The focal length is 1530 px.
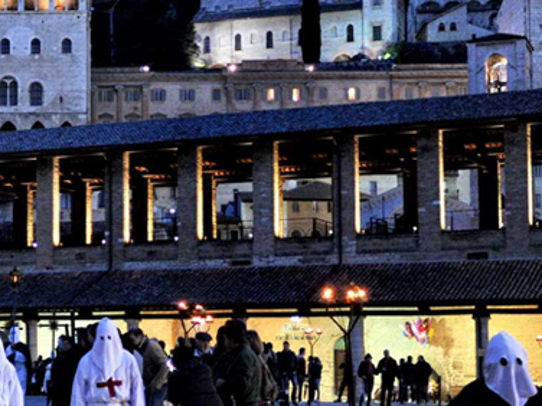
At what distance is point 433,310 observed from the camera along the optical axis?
4208 cm

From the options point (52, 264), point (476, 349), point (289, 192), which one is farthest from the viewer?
point (289, 192)

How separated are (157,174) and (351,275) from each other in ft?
41.7

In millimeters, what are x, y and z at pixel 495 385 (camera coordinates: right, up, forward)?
(1315, -1072, 9087)

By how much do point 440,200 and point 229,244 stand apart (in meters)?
7.07

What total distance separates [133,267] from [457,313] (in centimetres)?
1170

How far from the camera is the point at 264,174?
47440 mm

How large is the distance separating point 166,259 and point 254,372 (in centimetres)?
3176

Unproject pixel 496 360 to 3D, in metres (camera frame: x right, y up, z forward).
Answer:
(1.31, -0.92, 9.02)

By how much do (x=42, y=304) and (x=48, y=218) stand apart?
419 centimetres

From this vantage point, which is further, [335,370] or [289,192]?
[289,192]

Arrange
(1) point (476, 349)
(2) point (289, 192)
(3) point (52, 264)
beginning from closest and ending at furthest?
1. (1) point (476, 349)
2. (3) point (52, 264)
3. (2) point (289, 192)

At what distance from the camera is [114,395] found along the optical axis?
14.4 metres

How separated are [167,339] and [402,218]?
30.2ft

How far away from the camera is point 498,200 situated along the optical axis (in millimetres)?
48536

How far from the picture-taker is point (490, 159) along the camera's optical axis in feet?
164

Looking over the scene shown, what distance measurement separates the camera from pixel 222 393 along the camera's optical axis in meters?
16.9

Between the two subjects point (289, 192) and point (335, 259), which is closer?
point (335, 259)

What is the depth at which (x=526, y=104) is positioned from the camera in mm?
43603

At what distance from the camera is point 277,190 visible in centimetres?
4725

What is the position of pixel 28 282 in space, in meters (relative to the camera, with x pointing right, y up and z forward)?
(-7.80, -2.58, 48.81)

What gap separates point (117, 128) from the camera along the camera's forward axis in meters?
50.1
